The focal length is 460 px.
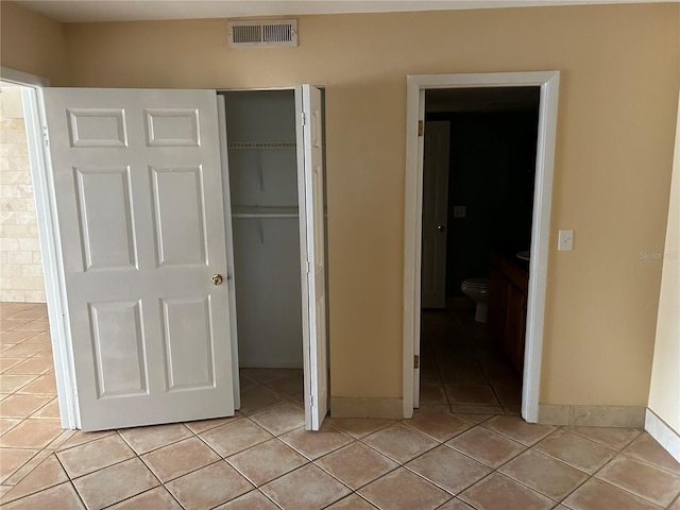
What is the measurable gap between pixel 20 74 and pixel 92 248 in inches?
36.5

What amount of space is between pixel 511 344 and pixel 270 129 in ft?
7.85

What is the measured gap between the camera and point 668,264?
8.37 feet

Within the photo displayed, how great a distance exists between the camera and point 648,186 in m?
2.53

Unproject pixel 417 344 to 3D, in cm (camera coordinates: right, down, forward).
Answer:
(48, 55, 287)

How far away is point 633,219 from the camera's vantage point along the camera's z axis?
2.57 meters

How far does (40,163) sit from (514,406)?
10.4 feet

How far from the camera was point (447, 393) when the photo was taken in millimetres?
3219

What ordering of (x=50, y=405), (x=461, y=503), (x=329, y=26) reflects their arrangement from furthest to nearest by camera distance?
(x=50, y=405), (x=329, y=26), (x=461, y=503)

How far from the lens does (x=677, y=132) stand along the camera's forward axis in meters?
2.46

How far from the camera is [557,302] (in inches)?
106

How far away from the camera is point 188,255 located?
270 cm

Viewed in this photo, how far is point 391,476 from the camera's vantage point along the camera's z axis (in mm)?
2346

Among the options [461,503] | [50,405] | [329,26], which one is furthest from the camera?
[50,405]

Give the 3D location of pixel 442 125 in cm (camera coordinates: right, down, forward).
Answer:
(108, -136, 489)

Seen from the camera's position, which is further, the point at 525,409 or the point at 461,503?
the point at 525,409

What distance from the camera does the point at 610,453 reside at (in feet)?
8.29

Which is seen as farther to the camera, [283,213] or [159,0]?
[283,213]

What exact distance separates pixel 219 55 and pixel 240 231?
4.24 ft

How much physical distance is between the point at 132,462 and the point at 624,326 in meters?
2.84

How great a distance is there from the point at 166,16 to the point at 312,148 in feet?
3.62

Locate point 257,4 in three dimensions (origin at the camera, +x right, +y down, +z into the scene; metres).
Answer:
(-0.43, -1.29, 2.40)
